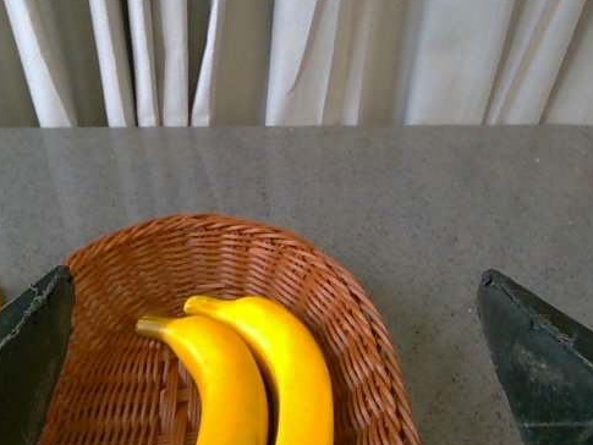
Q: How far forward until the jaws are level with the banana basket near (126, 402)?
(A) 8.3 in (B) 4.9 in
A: B
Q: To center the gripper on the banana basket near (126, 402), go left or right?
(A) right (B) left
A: B
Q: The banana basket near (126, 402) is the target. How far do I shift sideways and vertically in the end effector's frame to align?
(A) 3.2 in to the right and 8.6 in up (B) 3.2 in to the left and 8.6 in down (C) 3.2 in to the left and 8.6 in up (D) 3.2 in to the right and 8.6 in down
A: B
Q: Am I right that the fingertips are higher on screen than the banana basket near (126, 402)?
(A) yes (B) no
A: A
